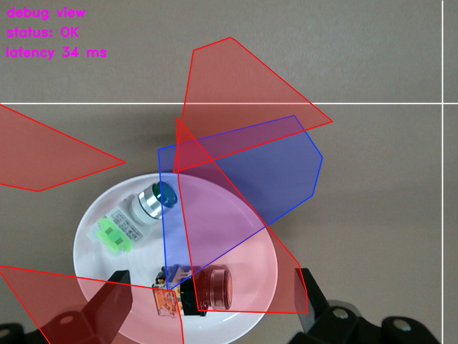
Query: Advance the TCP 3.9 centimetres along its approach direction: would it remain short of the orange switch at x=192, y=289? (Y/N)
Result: Y
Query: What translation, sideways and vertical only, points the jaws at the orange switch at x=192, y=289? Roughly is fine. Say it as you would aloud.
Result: left: two centimetres, down: five centimetres
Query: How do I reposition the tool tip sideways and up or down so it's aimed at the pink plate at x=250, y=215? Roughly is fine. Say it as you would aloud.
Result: right: three centimetres, up: two centimetres
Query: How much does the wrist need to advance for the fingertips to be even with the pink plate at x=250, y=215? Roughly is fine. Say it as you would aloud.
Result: seven centimetres
